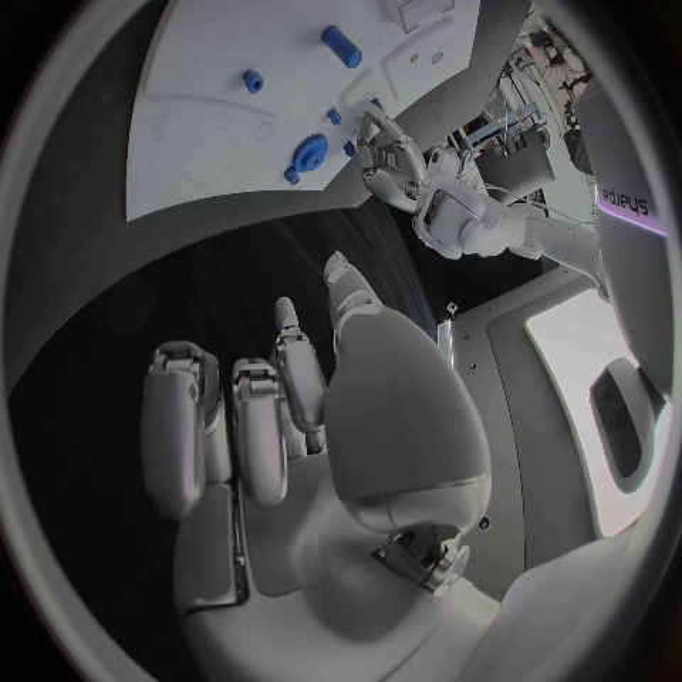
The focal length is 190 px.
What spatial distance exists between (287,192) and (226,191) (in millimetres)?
150

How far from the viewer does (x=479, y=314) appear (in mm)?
2538

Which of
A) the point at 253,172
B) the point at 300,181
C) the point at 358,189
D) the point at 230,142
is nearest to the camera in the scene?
the point at 230,142

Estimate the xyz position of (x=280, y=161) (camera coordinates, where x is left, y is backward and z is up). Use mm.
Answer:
(79, -223, 206)

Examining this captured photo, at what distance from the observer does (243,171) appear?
0.19 meters

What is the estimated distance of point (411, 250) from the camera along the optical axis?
2.79 m

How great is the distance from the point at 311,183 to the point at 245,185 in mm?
173

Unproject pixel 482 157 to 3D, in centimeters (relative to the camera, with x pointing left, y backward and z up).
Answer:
(-107.7, -90.6, 107.8)

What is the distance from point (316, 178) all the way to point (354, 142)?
0.316 ft

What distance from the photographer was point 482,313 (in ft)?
8.24

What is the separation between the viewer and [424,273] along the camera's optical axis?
286.7cm

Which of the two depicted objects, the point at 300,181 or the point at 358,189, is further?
the point at 358,189

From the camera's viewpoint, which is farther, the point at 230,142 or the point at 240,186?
the point at 240,186

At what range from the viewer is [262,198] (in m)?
0.28

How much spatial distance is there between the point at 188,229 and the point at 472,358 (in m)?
2.69

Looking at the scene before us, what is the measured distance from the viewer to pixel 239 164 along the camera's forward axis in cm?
17.6

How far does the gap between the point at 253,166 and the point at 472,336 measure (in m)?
2.97

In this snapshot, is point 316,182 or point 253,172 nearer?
point 253,172

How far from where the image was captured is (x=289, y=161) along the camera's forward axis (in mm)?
236

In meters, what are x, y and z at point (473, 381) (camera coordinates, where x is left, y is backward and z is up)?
(-1.556, -1.809, -0.372)

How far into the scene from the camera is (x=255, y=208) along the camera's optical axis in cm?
29.0

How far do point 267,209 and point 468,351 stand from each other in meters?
2.67

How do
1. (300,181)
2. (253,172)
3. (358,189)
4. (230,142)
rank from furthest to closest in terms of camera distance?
(358,189)
(300,181)
(253,172)
(230,142)
